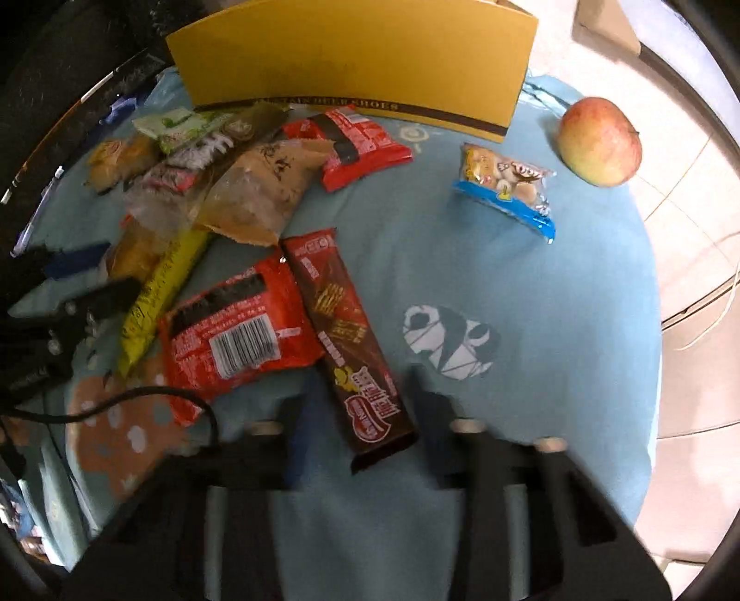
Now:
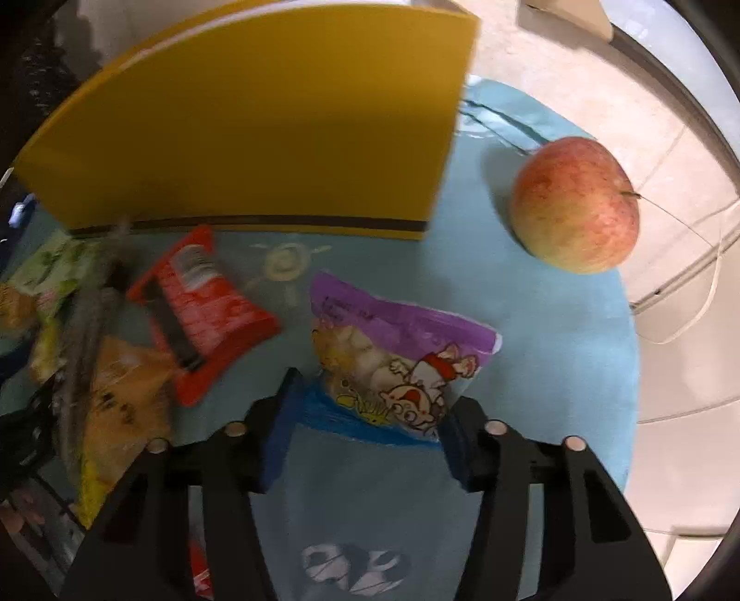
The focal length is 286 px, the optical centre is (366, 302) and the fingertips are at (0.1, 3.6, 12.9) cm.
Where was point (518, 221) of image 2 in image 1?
[562, 143]
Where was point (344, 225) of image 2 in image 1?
[454, 121]
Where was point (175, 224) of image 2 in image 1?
[321, 102]
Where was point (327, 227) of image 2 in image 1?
[440, 121]
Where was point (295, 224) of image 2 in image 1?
[421, 115]
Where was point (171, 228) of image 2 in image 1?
[317, 106]
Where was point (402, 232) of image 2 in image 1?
[489, 134]
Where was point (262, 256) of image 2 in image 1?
[396, 128]
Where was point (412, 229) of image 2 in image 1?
[497, 132]
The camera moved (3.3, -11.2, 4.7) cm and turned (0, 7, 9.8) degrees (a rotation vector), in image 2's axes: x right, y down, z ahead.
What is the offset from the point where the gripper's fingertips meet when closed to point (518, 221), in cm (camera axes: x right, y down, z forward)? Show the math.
Match in image 1: (562, 143)
Lens distortion: too large to triangulate
Depth by eye ≈ 13.8 cm
Right of the camera ≈ 8.5 cm
Down from the camera ≈ -4.5 cm
From the fingertips = (right, down, depth) - fingertips = (8.5, -4.5, 13.8) - (0.1, 3.6, 12.9) = (8.4, -8.1, 0.9) cm
Is that point where the fingertips would close? no
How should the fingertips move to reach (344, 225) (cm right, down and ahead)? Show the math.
Match in image 1: (454, 121)
Lens distortion: too large to triangulate
Depth by eye ≈ 14.5 cm
Right of the camera = (x - centre x) · depth / focal length = (344 - 366) · 14.5 / 286 = -1.1 cm
Down from the camera = (y - centre y) · depth / focal length = (225 - 302) · 14.5 / 286 = -3.9 cm
From the fingertips = (right, down, depth) - fingertips = (-1.1, -3.9, 14.5) - (0.1, 3.6, 12.9) = (-1.2, -7.5, 1.6) cm
Is that point where the fingertips would close? no
